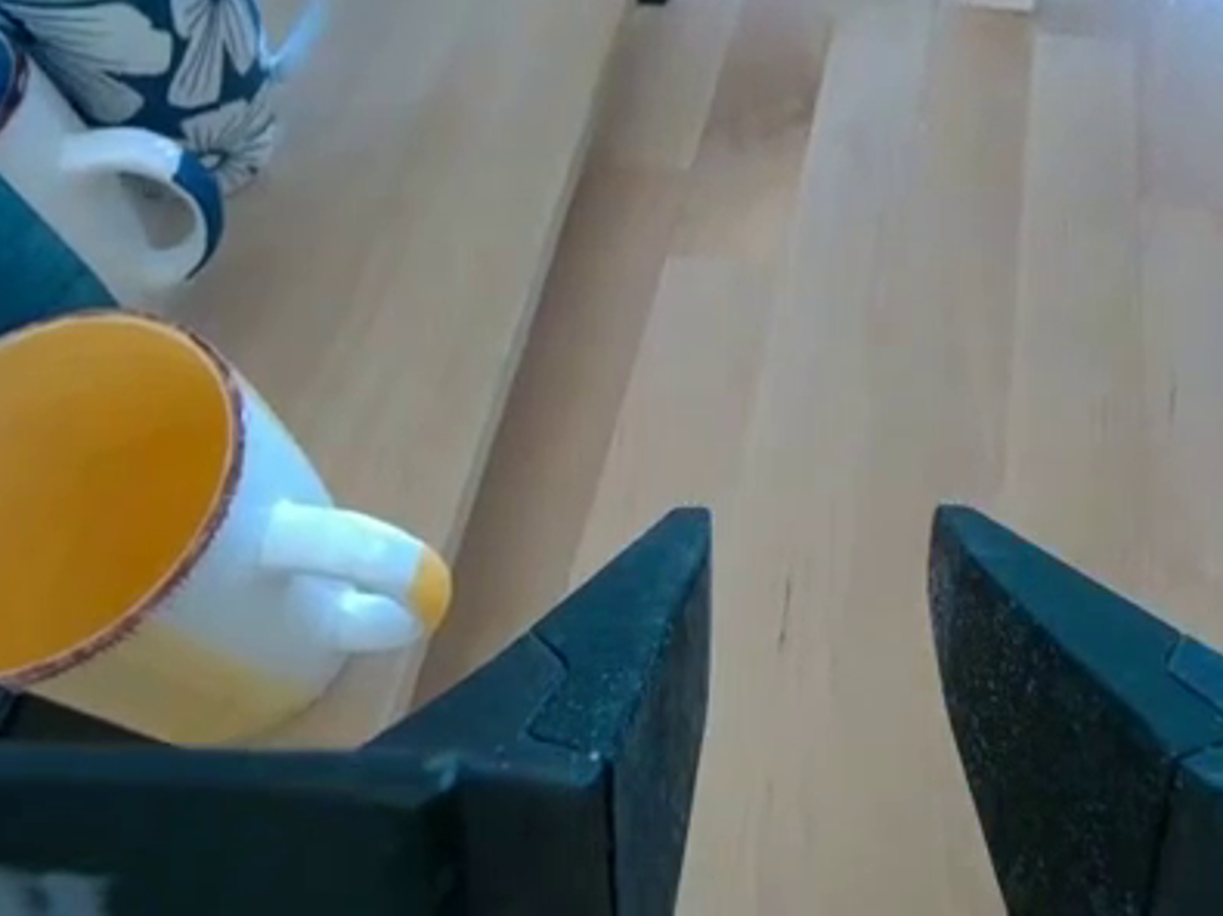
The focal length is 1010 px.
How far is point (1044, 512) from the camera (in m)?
0.345
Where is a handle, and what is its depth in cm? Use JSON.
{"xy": [348, 546], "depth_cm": 22.1}
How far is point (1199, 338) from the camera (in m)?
0.378
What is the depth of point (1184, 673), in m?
0.068
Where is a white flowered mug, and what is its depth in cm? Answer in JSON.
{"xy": [147, 38], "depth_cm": 30.6}
